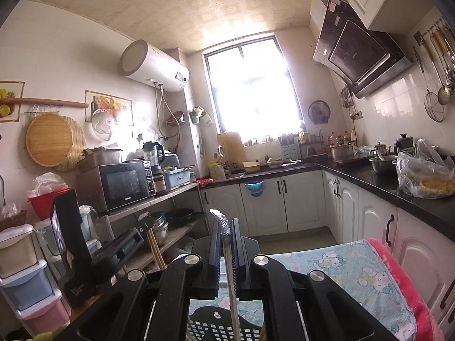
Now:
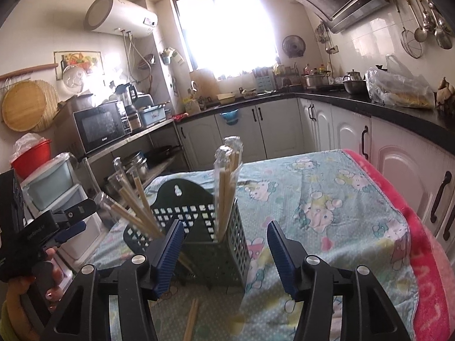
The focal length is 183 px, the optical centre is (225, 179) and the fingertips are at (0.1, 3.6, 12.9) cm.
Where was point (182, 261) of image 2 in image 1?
out of view
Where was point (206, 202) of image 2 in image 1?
[243, 327]
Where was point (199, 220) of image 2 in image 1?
out of view
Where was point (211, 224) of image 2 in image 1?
out of view
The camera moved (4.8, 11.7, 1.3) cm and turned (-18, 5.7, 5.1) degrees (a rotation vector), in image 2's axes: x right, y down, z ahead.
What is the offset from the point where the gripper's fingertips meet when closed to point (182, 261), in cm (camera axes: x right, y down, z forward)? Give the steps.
In image 1: out of view, so can't triangulate
Depth ≈ 24.1 cm
Right of the camera ≈ -6.2 cm
Down from the camera ≈ 11.8 cm
From the fingertips = (right, down, depth) - fingertips = (-6.2, 11.8, 24.1) - (0.1, 3.6, 12.9) = (-6.3, 8.2, 11.2) cm
If I closed now, would that point be between the fingertips? no
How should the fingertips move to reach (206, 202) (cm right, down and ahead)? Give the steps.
In image 1: (243, 327)
Lens distortion: too large to triangulate
Depth ≈ 26.4 cm
Right of the camera = (x - centre x) * depth / focal length = (206 - 225) * 26.4 / 183 = -2.7 cm
Down from the camera = (y - centre y) * depth / focal length = (202 - 179) * 26.4 / 183 = 3.3 cm
From the fingertips = (right, down, depth) - fingertips = (-2.7, 3.3, 26.4) - (0.1, 3.6, 12.9) = (-2.8, -0.3, 13.5) cm
If I closed now, would that point be between the fingertips? no
